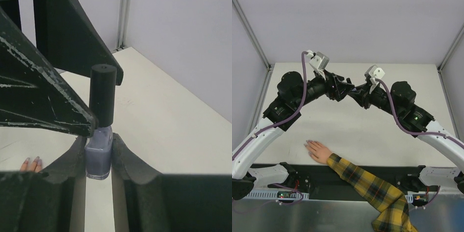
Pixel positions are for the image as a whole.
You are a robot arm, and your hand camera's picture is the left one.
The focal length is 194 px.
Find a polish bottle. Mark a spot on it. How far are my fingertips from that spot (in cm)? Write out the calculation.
Where the fingertips would meet: pixel (99, 138), depth: about 14.9 cm
Polish bottle: pixel (99, 162), depth: about 11.6 cm
Ahead = object depth - fingertip depth = 11.6 - 14.9 = -3.3 cm
Right of the fingertips: about 0.0 cm
Down from the fingertips: about 1.0 cm
Distance = sqrt(ahead^2 + right^2 + down^2) = sqrt((-3.3)^2 + 0.0^2 + 1.0^2) = 3.4 cm
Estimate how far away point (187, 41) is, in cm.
64.1
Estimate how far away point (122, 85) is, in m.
0.73
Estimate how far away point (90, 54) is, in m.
0.15
